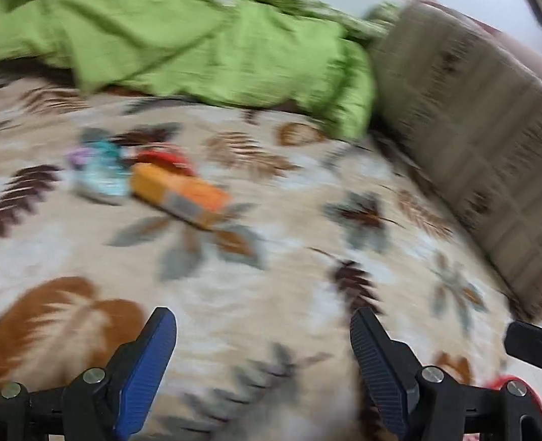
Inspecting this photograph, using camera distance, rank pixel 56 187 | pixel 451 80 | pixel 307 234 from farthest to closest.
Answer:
pixel 451 80, pixel 307 234, pixel 56 187

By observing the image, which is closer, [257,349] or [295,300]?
[257,349]

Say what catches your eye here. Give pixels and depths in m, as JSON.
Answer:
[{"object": "leaf-patterned bedspread", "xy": [215, 299], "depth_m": 0.263}, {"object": "teal wrapper", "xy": [103, 178], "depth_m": 0.289}, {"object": "striped beige bolster pillow", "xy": [496, 157], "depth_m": 0.498}, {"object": "crumpled green blanket", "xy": [143, 20], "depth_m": 0.444}, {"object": "orange box", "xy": [179, 193], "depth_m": 0.308}, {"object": "red wrapper", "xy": [163, 160], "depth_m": 0.315}]

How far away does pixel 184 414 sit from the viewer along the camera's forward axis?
17.3cm

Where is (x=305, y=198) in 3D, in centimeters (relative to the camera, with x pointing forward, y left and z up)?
(44.1, -4.8, 3.2)

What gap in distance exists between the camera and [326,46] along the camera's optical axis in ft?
2.178

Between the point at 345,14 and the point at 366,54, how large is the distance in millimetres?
143

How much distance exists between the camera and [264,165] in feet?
1.545

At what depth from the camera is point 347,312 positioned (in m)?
0.300

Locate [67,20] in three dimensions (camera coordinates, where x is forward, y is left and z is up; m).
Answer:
(0.362, 0.344, 0.346)

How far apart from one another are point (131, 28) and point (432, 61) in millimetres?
636

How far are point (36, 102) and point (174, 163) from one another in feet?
1.038

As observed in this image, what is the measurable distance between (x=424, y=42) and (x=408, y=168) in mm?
327

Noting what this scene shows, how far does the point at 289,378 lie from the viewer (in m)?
0.224

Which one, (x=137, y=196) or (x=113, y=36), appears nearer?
(x=137, y=196)

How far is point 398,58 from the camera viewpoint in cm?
65.4

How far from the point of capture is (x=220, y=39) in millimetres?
571

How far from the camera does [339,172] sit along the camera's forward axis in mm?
544
